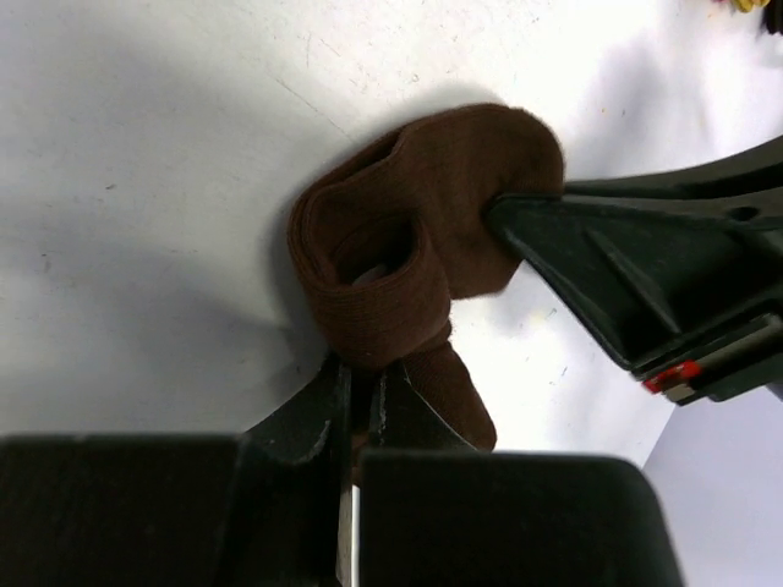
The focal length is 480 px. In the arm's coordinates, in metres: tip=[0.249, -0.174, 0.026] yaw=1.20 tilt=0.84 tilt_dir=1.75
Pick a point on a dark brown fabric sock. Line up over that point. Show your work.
Dark brown fabric sock: at (400, 207)
Going straight down, the gripper lands at: (332, 328)
Error right in the image ≈ 0.017 m
Error up in the image ≈ 0.042 m
Image right, in the arm's axes = (cos(yaw), sin(yaw)) = (cos(1.20), sin(1.20)) = (0.362, 0.932)
Image up, in the arm's axes = (-sin(yaw), cos(yaw)) = (-0.932, 0.362)
Move = error right × image right + error up × image up = 0.017 × (0.362, 0.932) + 0.042 × (-0.932, 0.362) = (-0.033, 0.031) m
Target = tip + move = (0.249, -0.174) + (-0.033, 0.031) = (0.216, -0.143) m
Length of the move = √((-0.033)² + 0.031²) = 0.045 m
Lined up before moving (within 0.02 m)? 0.045 ≥ 0.02, so no
